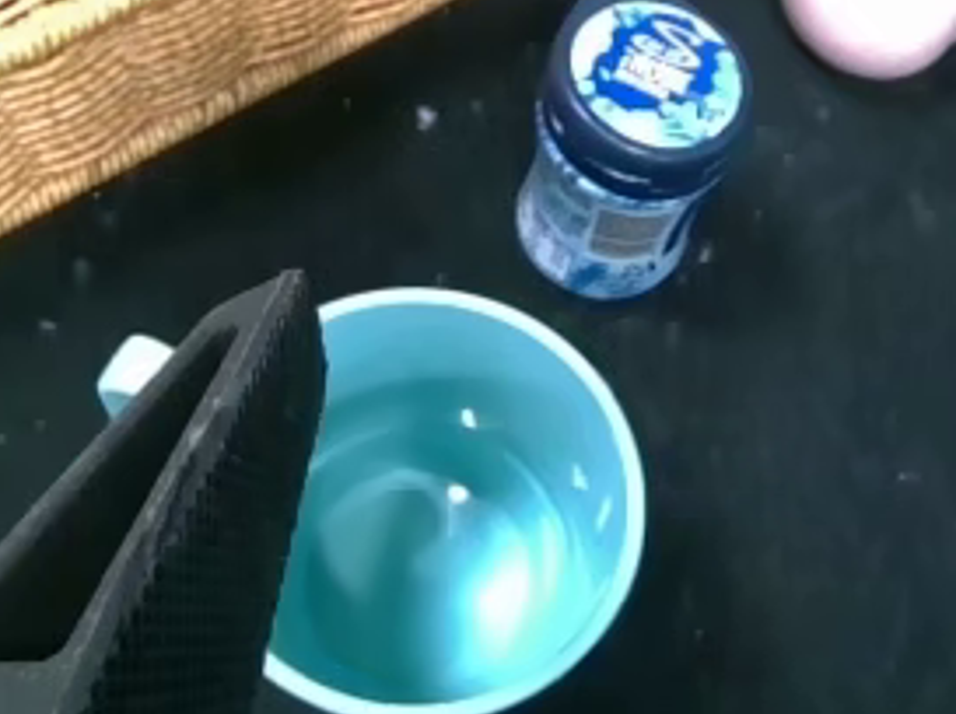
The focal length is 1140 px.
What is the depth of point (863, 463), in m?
0.318
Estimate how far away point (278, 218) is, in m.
0.312
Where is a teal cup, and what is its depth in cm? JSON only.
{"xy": [470, 523], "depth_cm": 28.5}
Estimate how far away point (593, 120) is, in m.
0.252
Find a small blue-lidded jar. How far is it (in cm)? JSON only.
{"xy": [642, 96], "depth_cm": 25.6}
